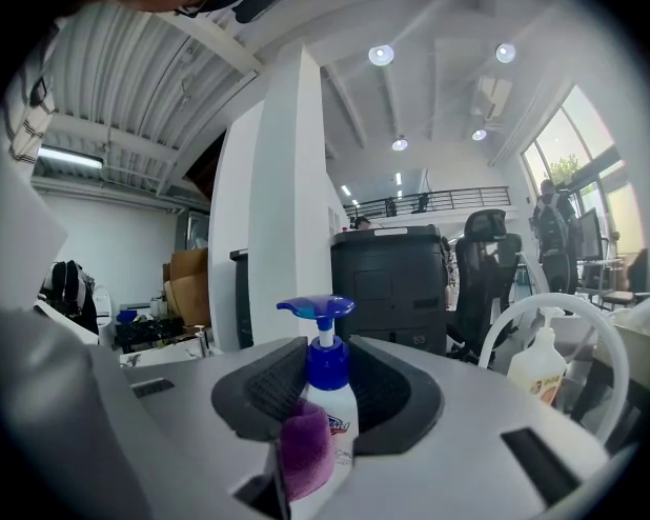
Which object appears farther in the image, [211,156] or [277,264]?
[211,156]

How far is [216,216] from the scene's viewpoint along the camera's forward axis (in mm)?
1075

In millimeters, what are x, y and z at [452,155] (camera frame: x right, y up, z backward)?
(4520, 3712, -4080)

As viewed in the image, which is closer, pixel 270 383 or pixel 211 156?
pixel 270 383

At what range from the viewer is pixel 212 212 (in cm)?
109.6

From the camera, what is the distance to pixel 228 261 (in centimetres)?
114.8

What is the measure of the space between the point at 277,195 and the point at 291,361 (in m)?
0.480

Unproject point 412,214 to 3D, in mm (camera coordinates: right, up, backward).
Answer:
(2977, 1553, -4870)

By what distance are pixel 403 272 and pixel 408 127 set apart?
19.575 feet

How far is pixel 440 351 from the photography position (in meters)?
0.565

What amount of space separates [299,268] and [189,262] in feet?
3.761

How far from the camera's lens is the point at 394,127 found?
4009mm

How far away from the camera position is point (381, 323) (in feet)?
2.008

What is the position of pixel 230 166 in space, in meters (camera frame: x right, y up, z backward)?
(-0.828, 0.816, -1.160)

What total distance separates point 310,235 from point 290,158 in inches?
10.17

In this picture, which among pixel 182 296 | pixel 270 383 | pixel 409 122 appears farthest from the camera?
pixel 409 122

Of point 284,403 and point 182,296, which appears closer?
point 284,403

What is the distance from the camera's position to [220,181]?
1.091 metres

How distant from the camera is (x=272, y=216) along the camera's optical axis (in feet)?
1.539

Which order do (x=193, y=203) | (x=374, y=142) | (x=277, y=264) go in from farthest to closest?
1. (x=374, y=142)
2. (x=193, y=203)
3. (x=277, y=264)

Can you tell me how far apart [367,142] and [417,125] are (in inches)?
69.65

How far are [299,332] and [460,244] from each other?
35.82 inches

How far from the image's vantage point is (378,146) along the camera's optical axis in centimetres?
480.1
